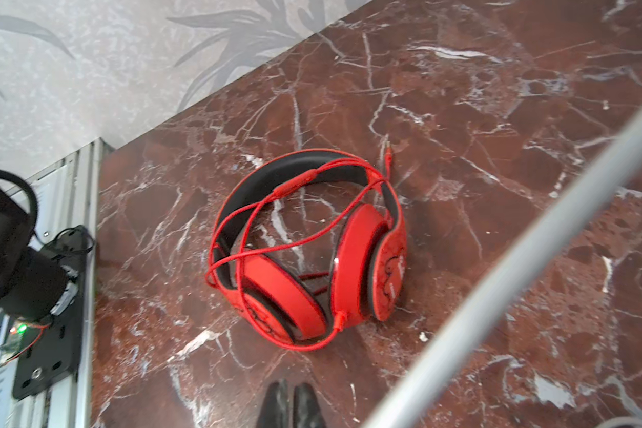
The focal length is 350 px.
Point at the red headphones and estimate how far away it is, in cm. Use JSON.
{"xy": [299, 322], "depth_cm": 24.0}
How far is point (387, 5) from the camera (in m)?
0.570
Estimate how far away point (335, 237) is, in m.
0.339
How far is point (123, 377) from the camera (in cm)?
32.7
